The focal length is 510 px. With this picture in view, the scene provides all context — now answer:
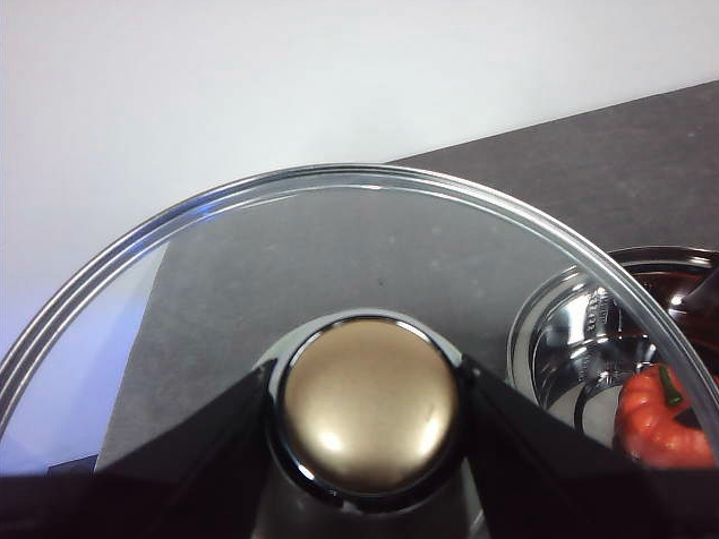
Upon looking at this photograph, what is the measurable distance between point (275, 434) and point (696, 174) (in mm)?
755

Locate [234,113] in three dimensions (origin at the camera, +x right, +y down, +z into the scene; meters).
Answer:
(-0.185, -0.232, 0.773)

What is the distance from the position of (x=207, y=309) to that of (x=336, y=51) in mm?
403

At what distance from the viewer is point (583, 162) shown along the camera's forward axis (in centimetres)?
75.3

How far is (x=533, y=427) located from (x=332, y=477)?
37mm

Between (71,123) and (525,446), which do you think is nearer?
(525,446)

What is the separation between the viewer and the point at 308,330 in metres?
0.113

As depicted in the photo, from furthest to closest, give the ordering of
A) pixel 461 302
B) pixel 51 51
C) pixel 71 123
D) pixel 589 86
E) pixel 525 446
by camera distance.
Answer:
1. pixel 589 86
2. pixel 71 123
3. pixel 51 51
4. pixel 461 302
5. pixel 525 446

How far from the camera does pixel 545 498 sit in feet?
0.258

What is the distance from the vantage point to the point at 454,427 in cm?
9.9

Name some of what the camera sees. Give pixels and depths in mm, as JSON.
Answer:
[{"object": "lid", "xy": [370, 280], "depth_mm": 650}, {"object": "pumpkin", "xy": [667, 416], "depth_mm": 347}]

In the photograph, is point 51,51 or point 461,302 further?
point 51,51

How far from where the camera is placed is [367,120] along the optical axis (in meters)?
0.804

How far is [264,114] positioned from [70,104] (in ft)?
0.874

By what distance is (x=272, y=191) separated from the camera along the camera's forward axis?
7.59 inches

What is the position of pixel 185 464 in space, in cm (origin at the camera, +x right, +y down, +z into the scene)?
(-2.7, 3.0, 8.1)

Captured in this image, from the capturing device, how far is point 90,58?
69.7 cm

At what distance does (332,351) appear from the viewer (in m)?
0.107
